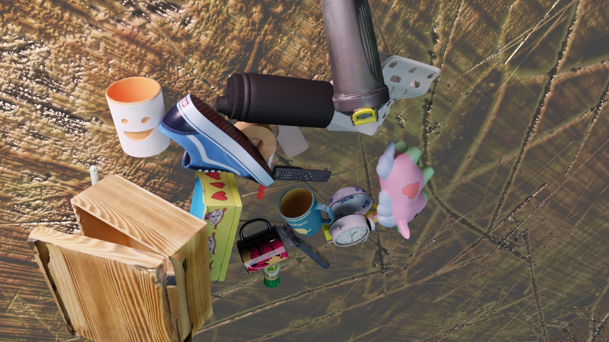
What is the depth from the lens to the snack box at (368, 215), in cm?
109.1
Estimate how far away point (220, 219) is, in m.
0.85
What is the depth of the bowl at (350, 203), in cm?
101.8
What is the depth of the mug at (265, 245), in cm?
100.6
